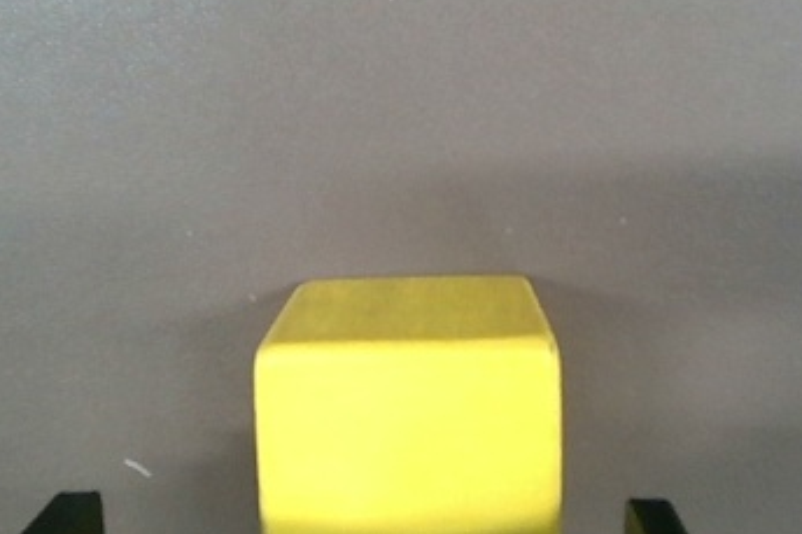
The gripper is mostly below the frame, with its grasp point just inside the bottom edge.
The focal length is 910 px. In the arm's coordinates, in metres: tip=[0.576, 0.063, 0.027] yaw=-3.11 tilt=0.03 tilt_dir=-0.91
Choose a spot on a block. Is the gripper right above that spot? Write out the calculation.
Block: at (409, 448)
Where the gripper would land: (373, 523)
Offset right in the image ≈ 0.008 m
Offset up in the image ≈ 0.021 m
Image right, in the arm's axes = (cos(yaw), sin(yaw)) = (cos(-3.11), sin(-3.11)) = (-1.000, -0.032)
Image up, in the arm's axes = (-sin(yaw), cos(yaw)) = (0.032, -1.000)
Move = offset right × image right + offset up × image up = 0.008 × (-1.000, -0.032) + 0.021 × (0.032, -1.000) = (-0.007, -0.021) m
Goal = tip + move = (0.576, 0.063) + (-0.007, -0.021) = (0.569, 0.042) m
Distance to move = √((-0.007)² + (-0.021)²) = 0.022 m
Lined up (within 0.02 m)? 0.022 ≥ 0.02, so no
